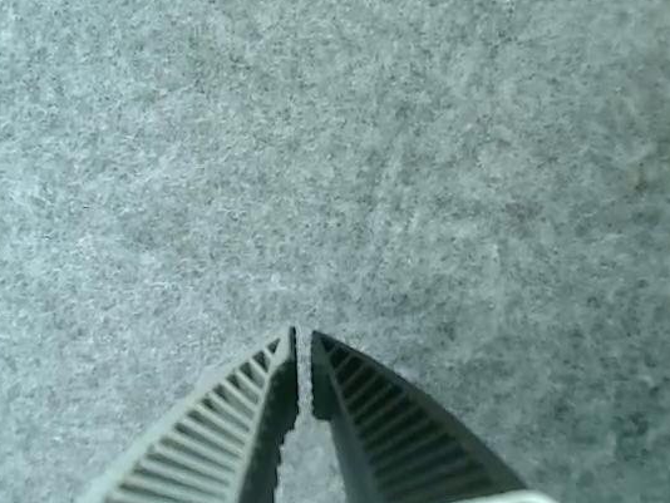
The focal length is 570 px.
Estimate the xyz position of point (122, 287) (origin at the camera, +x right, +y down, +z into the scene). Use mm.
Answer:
(-64, 11, 171)

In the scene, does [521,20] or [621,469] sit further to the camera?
[521,20]

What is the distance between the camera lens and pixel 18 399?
16.9 centimetres

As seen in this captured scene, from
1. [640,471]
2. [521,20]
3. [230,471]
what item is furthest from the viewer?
[521,20]

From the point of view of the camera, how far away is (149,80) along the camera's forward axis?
18.1cm

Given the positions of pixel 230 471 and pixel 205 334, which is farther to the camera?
pixel 205 334

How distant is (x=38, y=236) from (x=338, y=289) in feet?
0.312

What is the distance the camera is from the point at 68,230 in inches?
6.93

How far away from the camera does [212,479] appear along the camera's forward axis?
8.6 cm

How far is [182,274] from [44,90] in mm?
78

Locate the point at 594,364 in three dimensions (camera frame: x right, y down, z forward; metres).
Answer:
(0.068, 0.030, 0.149)

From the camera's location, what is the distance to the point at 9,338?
6.79 inches

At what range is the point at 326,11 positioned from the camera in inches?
6.93

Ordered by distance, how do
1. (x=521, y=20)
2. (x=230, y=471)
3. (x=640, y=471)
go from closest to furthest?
1. (x=230, y=471)
2. (x=640, y=471)
3. (x=521, y=20)

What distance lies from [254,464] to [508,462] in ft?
0.279

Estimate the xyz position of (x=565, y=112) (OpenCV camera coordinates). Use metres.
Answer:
(0.065, -0.040, 0.161)

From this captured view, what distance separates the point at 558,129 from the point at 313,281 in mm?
82

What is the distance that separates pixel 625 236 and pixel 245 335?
0.357 feet

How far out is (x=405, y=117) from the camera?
0.548ft

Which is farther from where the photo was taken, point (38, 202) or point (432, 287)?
point (38, 202)

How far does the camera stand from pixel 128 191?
0.176 meters

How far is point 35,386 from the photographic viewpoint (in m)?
0.169

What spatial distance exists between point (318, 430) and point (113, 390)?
6.1 cm
